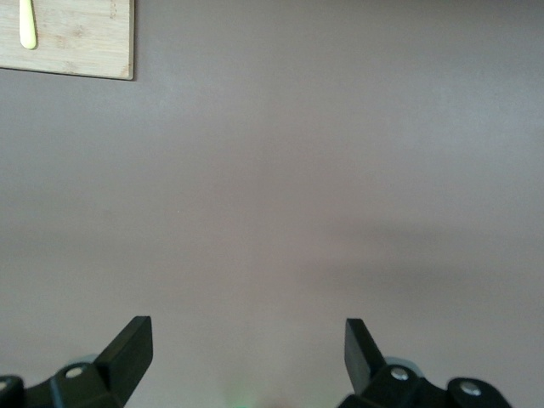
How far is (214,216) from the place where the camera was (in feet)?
1.956

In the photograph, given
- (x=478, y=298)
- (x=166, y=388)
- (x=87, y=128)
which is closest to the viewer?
(x=87, y=128)

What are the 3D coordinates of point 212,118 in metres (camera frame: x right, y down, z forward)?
(-0.105, -0.148, 0.561)

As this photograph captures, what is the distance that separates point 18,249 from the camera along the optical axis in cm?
61.3

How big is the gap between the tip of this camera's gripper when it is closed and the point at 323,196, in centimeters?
44.1

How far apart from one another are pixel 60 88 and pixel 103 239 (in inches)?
10.65

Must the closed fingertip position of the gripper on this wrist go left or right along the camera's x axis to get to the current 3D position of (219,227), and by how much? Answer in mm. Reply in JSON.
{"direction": "left", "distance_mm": 88}

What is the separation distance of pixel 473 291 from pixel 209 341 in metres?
0.517

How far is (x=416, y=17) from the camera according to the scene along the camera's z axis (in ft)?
1.726

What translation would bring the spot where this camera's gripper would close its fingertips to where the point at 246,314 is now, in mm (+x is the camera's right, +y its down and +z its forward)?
(-42, 152, 471)

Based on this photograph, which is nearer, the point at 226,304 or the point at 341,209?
the point at 341,209

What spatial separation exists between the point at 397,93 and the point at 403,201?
18.8 centimetres

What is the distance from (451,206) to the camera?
0.587 metres

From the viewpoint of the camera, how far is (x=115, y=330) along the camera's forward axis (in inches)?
25.37

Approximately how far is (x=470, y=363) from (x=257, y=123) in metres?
0.626

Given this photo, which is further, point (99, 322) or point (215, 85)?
point (99, 322)

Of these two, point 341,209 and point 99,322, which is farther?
point 99,322

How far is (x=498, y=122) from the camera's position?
558 millimetres

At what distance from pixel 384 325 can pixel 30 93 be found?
76.4 centimetres

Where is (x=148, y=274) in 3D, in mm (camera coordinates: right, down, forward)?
(-238, 130, 620)

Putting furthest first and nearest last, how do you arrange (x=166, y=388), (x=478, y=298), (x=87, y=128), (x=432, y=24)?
1. (x=166, y=388)
2. (x=478, y=298)
3. (x=87, y=128)
4. (x=432, y=24)

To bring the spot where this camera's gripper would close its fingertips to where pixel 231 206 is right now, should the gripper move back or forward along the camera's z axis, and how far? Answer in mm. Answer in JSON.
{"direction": "forward", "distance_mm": 428}

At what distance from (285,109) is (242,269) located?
0.298m

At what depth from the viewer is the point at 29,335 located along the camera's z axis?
648mm

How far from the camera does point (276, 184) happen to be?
0.583m

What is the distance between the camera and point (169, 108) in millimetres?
559

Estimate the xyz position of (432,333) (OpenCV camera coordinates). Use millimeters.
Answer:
(309, 251, 638)
